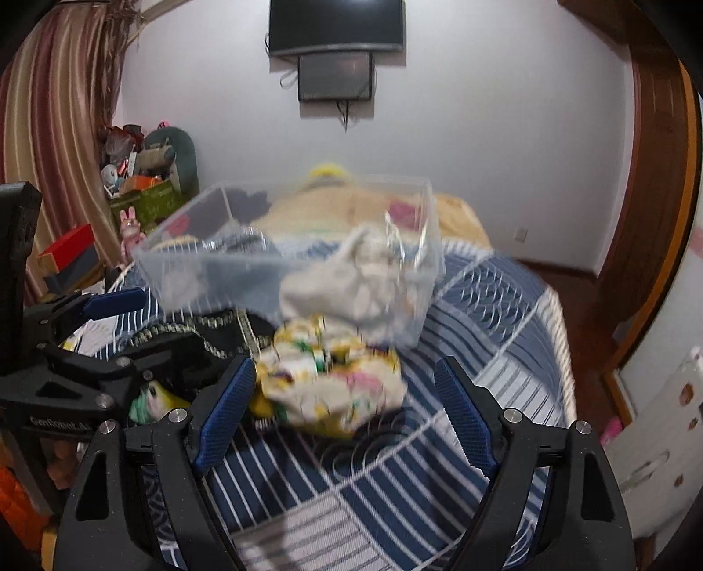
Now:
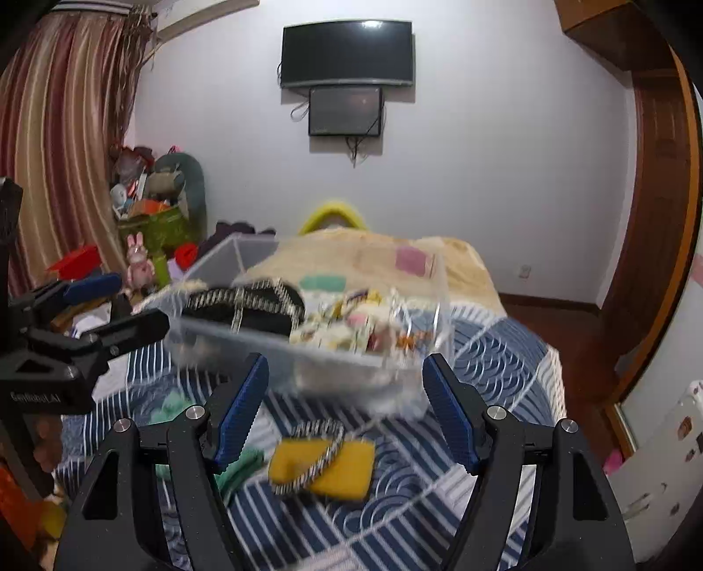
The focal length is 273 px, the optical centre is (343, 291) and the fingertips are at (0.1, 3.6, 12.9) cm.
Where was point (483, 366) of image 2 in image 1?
[479, 295]
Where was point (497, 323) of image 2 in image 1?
[491, 257]
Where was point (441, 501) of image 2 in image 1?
[440, 438]
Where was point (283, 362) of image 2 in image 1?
[269, 287]
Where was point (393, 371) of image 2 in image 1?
[384, 303]
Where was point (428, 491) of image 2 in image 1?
[425, 427]
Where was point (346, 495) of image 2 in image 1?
[335, 434]
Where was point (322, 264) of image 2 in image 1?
[315, 220]
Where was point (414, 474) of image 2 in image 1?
[409, 408]
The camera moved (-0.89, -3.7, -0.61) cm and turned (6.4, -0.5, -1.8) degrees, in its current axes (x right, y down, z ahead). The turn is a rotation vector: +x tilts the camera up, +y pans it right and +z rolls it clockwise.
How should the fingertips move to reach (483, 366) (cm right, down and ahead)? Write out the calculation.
Same point in image 1: (479, 295)
Lens distortion: too large to triangulate
Depth: about 21.6 cm
Right of the camera: about 12.6 cm
Down from the camera: about 6.8 cm
From the fingertips = (right, down, depth) - fingertips = (12.6, 6.8, 21.6) - (0.1, 3.6, 12.9) = (12.5, 3.2, 8.7) cm
If I closed now, would that point be between the fingertips? no
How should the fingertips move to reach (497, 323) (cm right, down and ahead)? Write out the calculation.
Same point in image 1: (491, 257)
Lens distortion: too large to triangulate
Depth: about 25.9 cm
Right of the camera: about 16.6 cm
Down from the camera: about 3.4 cm
From the fingertips = (right, down, depth) - fingertips = (16.6, 3.4, 25.9) - (0.1, 3.6, 12.9) = (16.5, -0.2, 13.0) cm
If I closed now, would that point be between the fingertips? no
